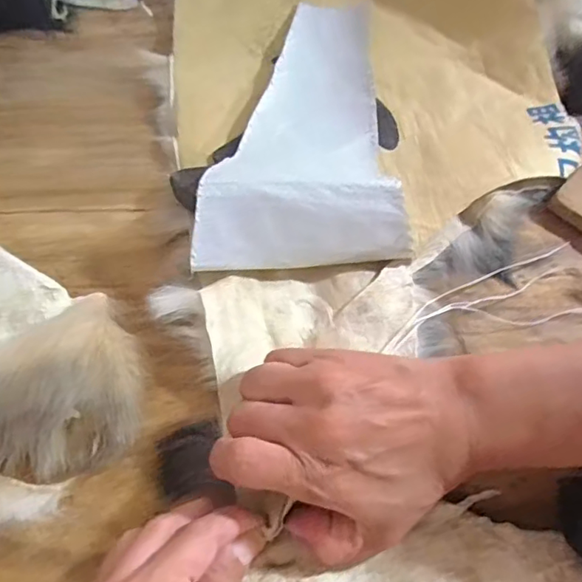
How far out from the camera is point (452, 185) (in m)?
0.348

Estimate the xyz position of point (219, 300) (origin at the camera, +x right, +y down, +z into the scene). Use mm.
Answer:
(-39, 5, 302)

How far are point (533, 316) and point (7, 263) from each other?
30.6 cm

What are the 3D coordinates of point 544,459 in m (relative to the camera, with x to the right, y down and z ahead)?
(0.105, 0.069, 0.229)

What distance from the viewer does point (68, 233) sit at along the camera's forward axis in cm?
35.6

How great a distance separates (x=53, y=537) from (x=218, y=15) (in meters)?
0.385

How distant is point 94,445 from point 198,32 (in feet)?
1.044

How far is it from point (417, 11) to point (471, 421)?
0.332 meters

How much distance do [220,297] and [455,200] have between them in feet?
0.510

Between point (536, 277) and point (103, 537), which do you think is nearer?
point (103, 537)

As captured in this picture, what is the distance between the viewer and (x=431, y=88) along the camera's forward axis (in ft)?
1.322

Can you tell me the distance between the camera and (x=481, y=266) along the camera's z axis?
0.335m

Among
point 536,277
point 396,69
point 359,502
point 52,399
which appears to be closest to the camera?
point 359,502

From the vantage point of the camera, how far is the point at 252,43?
436 millimetres

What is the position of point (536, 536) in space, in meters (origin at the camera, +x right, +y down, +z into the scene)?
(0.113, 0.113, 0.255)

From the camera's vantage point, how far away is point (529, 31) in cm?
39.1

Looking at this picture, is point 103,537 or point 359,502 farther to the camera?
point 103,537

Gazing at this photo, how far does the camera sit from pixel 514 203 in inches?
13.65

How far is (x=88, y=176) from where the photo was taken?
0.382 m

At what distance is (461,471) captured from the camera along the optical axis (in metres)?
0.239

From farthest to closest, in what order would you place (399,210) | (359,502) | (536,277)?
(536,277) → (399,210) → (359,502)

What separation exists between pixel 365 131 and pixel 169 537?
0.277 m

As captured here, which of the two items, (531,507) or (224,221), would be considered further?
(224,221)
